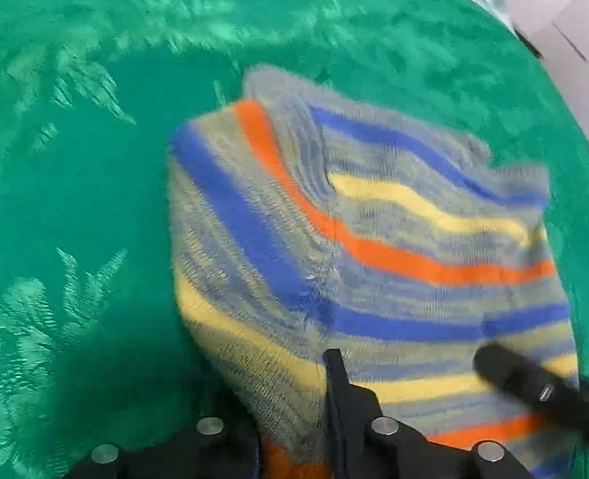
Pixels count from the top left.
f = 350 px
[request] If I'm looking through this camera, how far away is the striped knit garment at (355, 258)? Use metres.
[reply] 0.126 m
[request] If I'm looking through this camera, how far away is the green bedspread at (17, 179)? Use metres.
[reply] 0.094 m
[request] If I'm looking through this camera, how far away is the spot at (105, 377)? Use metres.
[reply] 0.082 m
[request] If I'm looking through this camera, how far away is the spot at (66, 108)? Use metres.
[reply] 0.112 m
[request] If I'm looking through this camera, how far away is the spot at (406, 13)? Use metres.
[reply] 0.313 m
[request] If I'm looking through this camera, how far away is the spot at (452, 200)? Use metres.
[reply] 0.164 m
